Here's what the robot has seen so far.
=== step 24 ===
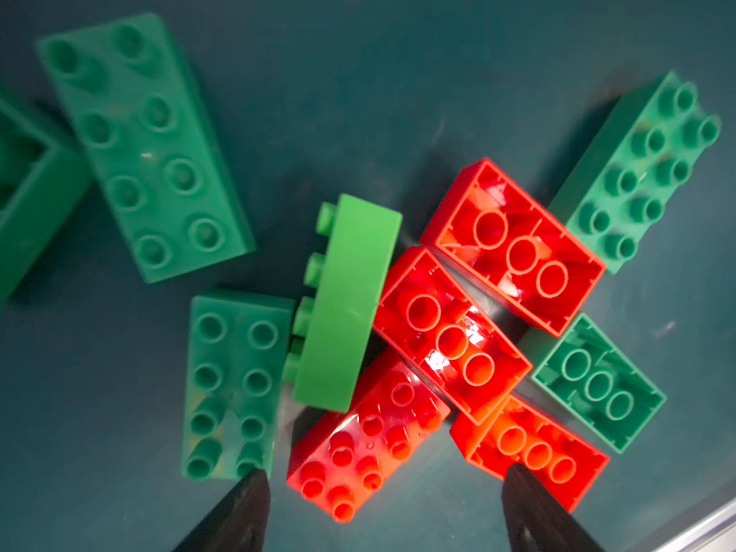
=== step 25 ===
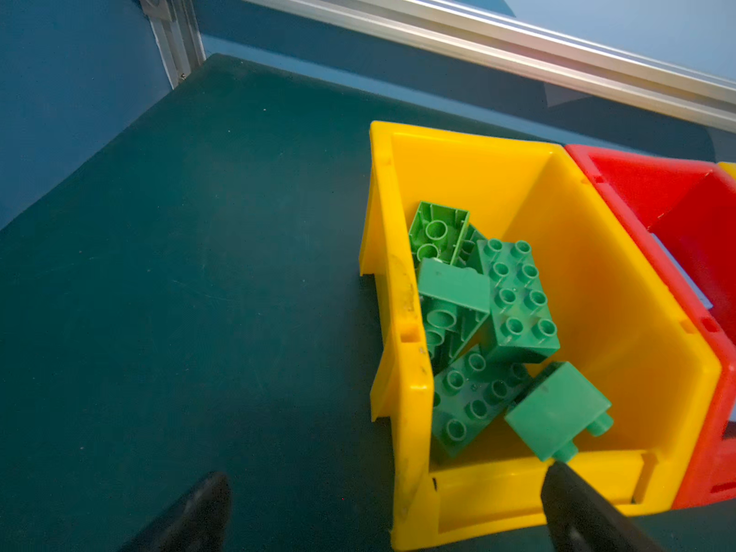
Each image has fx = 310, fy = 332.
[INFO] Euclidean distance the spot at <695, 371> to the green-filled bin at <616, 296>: 0.040 meters
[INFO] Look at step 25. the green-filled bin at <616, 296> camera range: 0.137 meters
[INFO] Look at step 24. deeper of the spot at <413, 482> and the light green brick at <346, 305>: the spot at <413, 482>
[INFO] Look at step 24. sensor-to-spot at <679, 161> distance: 0.112 meters
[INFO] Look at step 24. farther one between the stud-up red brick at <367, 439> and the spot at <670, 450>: the spot at <670, 450>
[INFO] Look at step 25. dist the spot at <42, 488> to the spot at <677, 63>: 0.554 meters
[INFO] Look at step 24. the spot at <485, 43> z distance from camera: 0.118 meters
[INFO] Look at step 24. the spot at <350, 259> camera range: 0.095 meters
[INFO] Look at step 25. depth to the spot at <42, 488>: 0.130 meters
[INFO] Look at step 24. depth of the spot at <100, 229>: 0.113 meters
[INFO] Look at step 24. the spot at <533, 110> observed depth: 0.125 meters
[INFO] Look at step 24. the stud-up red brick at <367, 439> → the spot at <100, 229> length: 0.118 meters
